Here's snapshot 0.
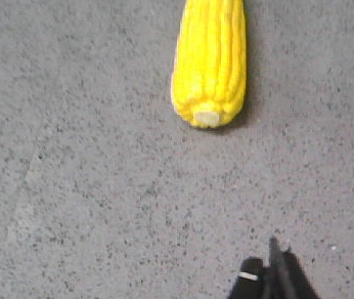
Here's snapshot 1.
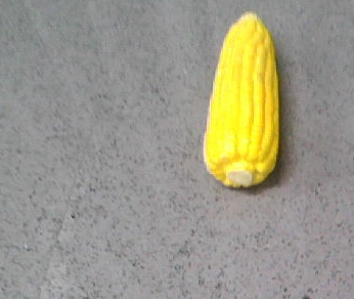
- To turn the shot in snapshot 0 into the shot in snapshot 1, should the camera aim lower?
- No
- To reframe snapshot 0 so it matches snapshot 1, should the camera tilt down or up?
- Up
